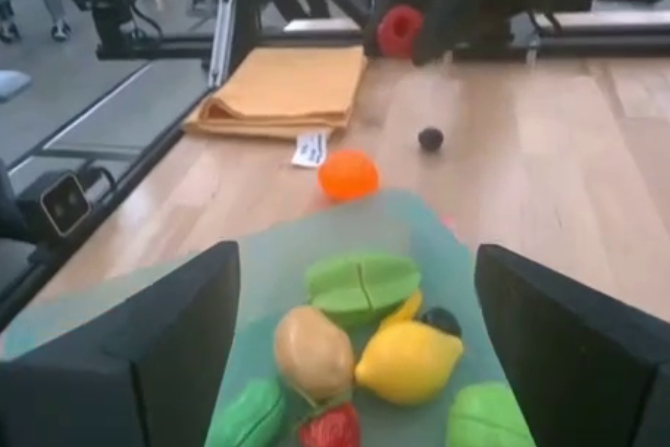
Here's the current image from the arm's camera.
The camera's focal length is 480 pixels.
The real width of the lemon at (407,359) is roughly 4.6 cm.
The lemon at (407,359) lies at roughly 24.9 cm from the camera.
